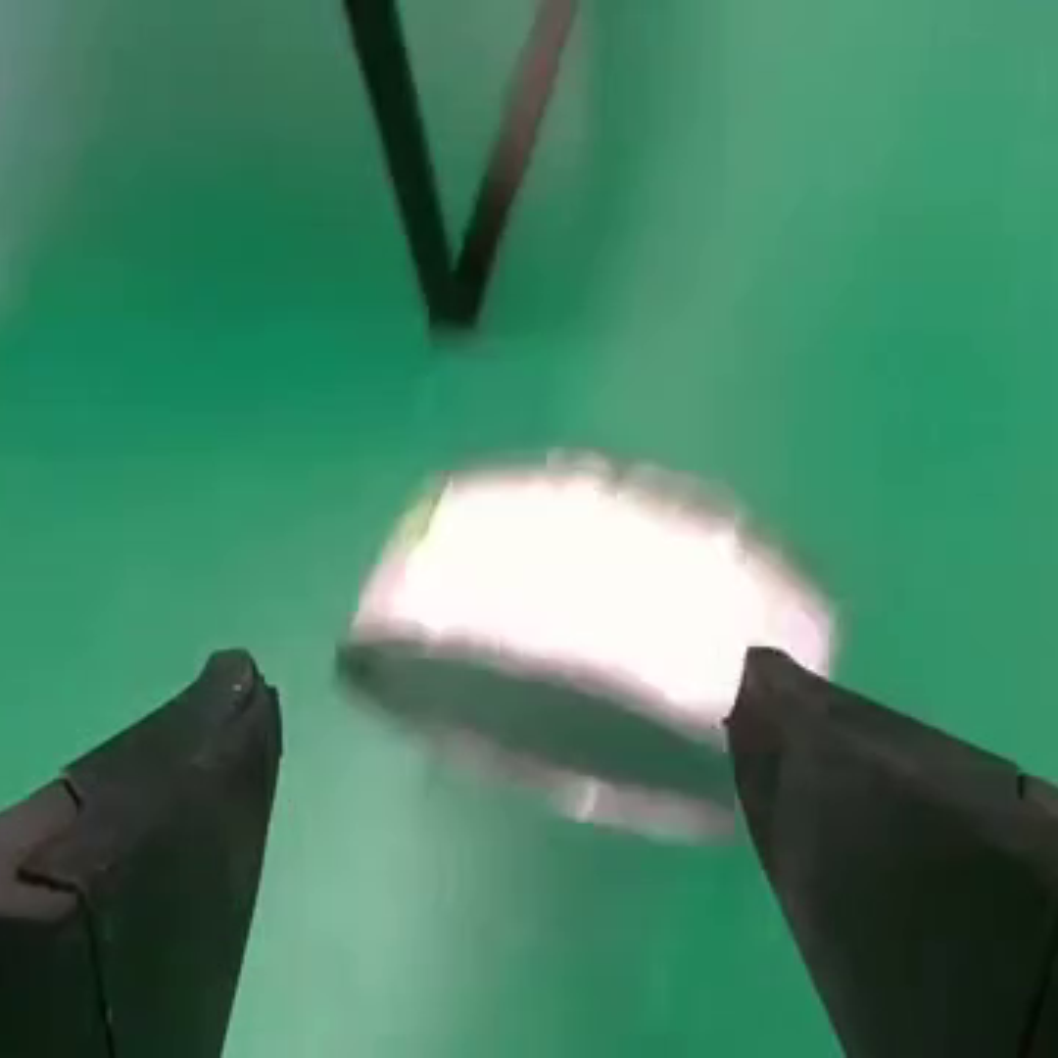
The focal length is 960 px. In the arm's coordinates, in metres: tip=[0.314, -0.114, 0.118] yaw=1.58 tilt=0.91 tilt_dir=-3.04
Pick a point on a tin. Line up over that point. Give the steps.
Tin: at (583, 636)
Where the gripper would land: (525, 900)
Offset right in the image ≈ 0.011 m
Offset up in the image ≈ 0.019 m
Image right, in the arm's axes = (cos(yaw), sin(yaw)) = (cos(1.58), sin(1.58)) = (-0.009, 1.000)
Image up, in the arm's axes = (-sin(yaw), cos(yaw)) = (-1.000, -0.009)
Move = offset right × image right + offset up × image up = 0.011 × (-0.009, 1.000) + 0.019 × (-1.000, -0.009) = (-0.019, 0.011) m
Goal = tip + move = (0.314, -0.114) + (-0.019, 0.011) = (0.295, -0.103) m
Length of the move = √((-0.019)² + 0.011²) = 0.022 m
Lined up to begin with (within 0.02 m)? 0.022 ≥ 0.02, so no
